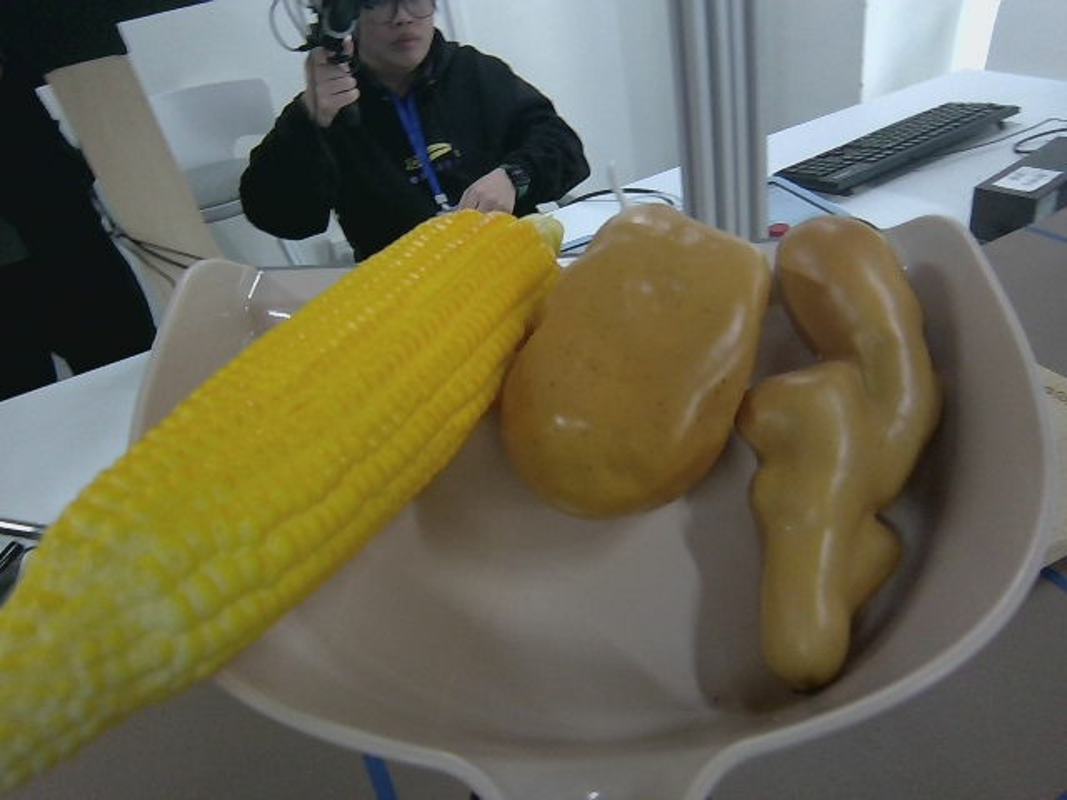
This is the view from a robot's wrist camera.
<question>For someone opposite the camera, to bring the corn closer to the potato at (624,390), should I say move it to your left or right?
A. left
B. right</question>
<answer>A.</answer>
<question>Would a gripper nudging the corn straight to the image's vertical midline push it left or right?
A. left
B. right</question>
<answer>B.</answer>
